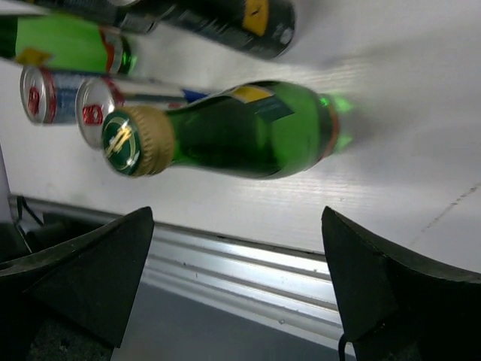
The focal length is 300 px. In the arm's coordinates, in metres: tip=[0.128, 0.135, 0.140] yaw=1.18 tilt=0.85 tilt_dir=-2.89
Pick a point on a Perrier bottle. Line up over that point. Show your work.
Perrier bottle: at (261, 129)
Where the gripper would land: (329, 170)
Offset right in the image ≈ 0.004 m
Offset up in the image ≈ 0.042 m
Image right, in the arm's axes = (cos(yaw), sin(yaw)) = (cos(1.18), sin(1.18)) = (0.381, 0.925)
Image up, in the arm's axes = (-sin(yaw), cos(yaw)) = (-0.925, 0.381)
Move = offset right × image right + offset up × image up = 0.004 × (0.381, 0.925) + 0.042 × (-0.925, 0.381) = (-0.037, 0.020) m
New position = tip + move = (0.128, 0.135) + (-0.037, 0.020) = (0.091, 0.155) m
Distance to move = √((-0.037)² + 0.020²) = 0.042 m
Already lined up (within 0.02 m)? 0.042 ≥ 0.02, so no
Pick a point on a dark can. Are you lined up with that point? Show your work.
Dark can: at (258, 28)
Where the gripper would land: (329, 170)
Offset right in the image ≈ -0.039 m
Offset up in the image ≈ 0.108 m
Image right, in the arm's axes = (cos(yaw), sin(yaw)) = (cos(1.18), sin(1.18)) = (0.381, 0.925)
Image up, in the arm's axes = (-sin(yaw), cos(yaw)) = (-0.925, 0.381)
Move = offset right × image right + offset up × image up = -0.039 × (0.381, 0.925) + 0.108 × (-0.925, 0.381) = (-0.115, 0.005) m
New position = tip + move = (0.128, 0.135) + (-0.115, 0.005) = (0.013, 0.140) m
Distance to move = √((-0.115)² + 0.005²) = 0.115 m
Lined up (within 0.02 m)? 0.115 ≥ 0.02, so no
